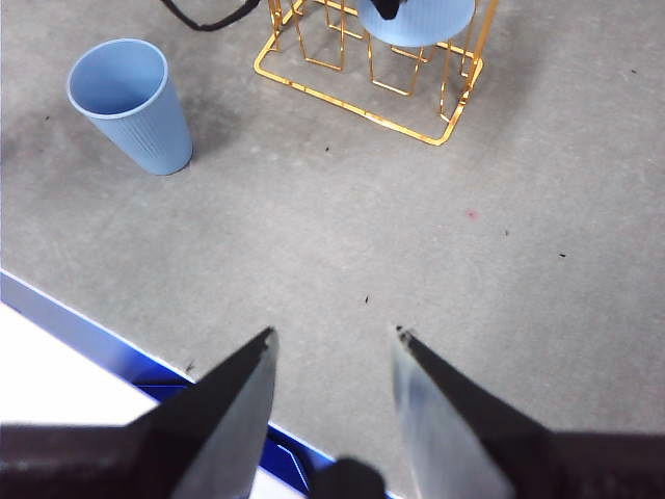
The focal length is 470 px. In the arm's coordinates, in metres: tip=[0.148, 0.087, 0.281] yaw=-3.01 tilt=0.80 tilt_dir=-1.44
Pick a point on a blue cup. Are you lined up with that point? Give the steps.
Blue cup: at (118, 83)
Spot straight below the gripper: (335, 420)
Offset right in the image ≈ -0.201 m
Offset up in the image ≈ 0.279 m
Image right, in the arm's axes = (cos(yaw), sin(yaw)) = (cos(-3.01), sin(-3.01)) = (-0.991, -0.131)
Image up, in the arm's axes = (-sin(yaw), cos(yaw)) = (0.131, -0.991)
Move = offset right × image right + offset up × image up = -0.201 × (-0.991, -0.131) + 0.279 × (0.131, -0.991) = (0.236, -0.250) m
Target = tip + move = (0.148, 0.087) + (0.236, -0.250) = (0.384, -0.163) m
Distance to move = √(0.236² + (-0.250)²) = 0.344 m
Lined up (within 0.02 m)? 0.344 ≥ 0.02, so no
